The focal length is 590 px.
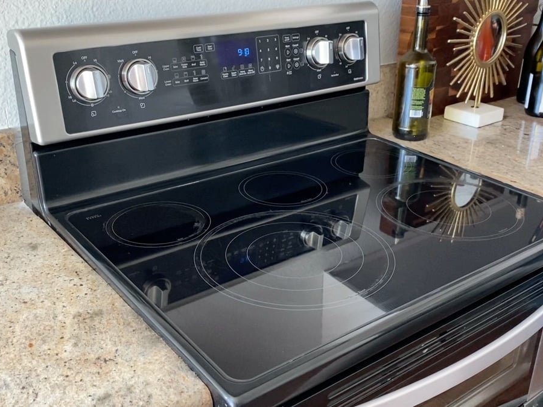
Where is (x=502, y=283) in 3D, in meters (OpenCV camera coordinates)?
(0.30, 0.11, 0.76)

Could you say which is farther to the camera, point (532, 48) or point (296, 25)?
point (532, 48)

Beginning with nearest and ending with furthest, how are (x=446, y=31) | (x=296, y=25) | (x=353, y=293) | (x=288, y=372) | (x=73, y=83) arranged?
(x=288, y=372) < (x=353, y=293) < (x=73, y=83) < (x=296, y=25) < (x=446, y=31)

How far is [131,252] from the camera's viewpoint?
0.80m

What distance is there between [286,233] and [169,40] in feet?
1.15

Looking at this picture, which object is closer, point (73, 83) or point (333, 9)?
point (73, 83)

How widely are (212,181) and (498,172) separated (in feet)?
1.74

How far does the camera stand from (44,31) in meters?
0.83

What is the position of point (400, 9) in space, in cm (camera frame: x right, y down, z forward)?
(29, -44, 132)

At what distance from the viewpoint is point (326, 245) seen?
83 centimetres

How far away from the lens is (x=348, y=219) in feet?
2.99

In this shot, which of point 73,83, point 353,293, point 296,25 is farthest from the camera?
point 296,25

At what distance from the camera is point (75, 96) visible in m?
0.86

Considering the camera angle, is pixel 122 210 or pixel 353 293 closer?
pixel 353 293

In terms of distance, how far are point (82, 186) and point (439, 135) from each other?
2.51ft

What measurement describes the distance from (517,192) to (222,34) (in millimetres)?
566

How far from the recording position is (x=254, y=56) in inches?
39.9

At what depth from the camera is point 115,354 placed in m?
0.61

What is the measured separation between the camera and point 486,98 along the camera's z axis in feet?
4.98

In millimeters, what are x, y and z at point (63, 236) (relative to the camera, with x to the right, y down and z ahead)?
(-299, 47, 856)

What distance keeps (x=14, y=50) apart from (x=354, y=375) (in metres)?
0.63

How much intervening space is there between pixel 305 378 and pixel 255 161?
59cm

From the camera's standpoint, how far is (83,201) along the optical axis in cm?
93
